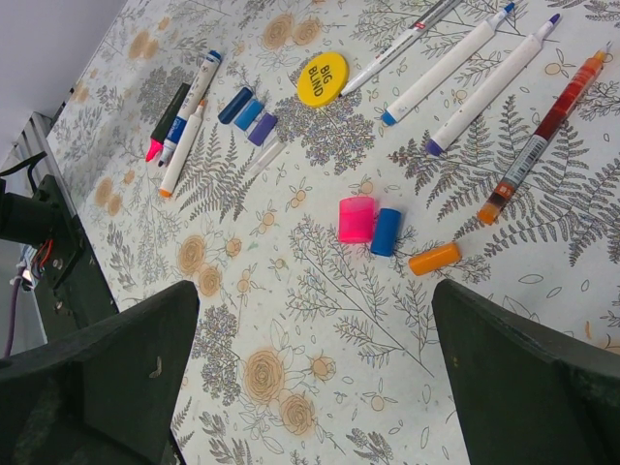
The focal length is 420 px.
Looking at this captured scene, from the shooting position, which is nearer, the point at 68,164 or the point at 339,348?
the point at 339,348

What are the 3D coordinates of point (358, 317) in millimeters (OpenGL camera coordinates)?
(34, -58, -288)

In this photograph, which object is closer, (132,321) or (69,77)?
(132,321)

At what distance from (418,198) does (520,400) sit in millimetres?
211

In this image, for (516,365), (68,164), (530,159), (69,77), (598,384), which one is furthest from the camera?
(69,77)

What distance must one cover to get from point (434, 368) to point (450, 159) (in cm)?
13.6

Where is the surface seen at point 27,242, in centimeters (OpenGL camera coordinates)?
(-37.9, -1.4, -56.3)

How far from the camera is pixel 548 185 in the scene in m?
0.239

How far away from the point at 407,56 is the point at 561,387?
30.0 centimetres

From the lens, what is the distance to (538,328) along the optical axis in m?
0.096

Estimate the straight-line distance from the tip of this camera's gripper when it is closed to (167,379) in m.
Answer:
0.056

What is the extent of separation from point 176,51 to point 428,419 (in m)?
0.499

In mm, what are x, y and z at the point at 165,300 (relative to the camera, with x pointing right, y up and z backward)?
(-42, -20, -121)

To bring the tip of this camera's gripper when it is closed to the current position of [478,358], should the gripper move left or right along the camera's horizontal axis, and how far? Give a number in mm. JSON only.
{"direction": "right", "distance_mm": 42}

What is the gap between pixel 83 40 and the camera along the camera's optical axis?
0.750m

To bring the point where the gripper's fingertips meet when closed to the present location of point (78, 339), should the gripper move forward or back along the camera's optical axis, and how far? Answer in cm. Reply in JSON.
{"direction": "back", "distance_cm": 5.6}

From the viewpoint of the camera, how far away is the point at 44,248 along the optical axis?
57.5 centimetres

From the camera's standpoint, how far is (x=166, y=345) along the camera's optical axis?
0.119m

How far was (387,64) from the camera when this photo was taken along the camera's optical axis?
328 millimetres

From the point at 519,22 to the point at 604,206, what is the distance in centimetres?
13.8

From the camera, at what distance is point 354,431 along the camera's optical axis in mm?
270

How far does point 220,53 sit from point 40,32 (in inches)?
17.77

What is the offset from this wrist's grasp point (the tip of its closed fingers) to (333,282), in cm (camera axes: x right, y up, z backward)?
(1.6, -1.7, -15.8)

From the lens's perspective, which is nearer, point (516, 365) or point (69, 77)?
point (516, 365)

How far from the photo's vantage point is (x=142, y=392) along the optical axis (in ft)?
0.340

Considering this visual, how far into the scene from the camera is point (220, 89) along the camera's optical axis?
1.480 ft

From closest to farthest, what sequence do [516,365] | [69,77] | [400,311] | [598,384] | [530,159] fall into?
[598,384] < [516,365] < [530,159] < [400,311] < [69,77]
